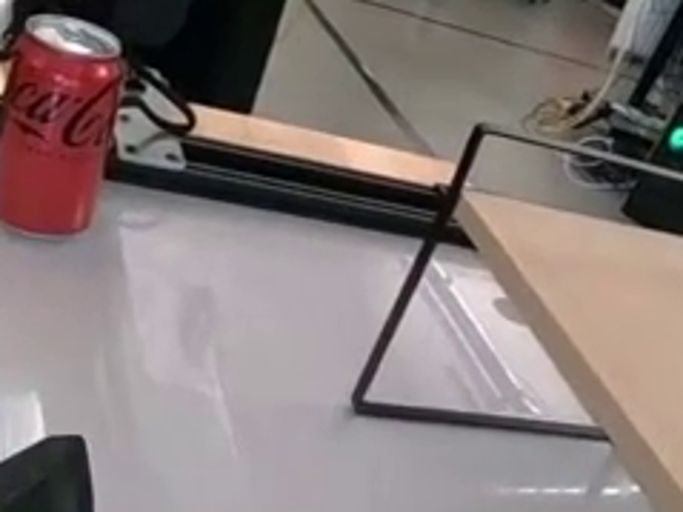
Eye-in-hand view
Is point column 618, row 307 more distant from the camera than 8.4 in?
Yep
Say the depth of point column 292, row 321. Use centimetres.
59.6 cm
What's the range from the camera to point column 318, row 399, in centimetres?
53.0 cm
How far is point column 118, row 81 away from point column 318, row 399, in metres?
0.216 m
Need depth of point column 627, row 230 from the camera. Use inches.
19.7 in
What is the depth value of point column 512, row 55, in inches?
197.0 in
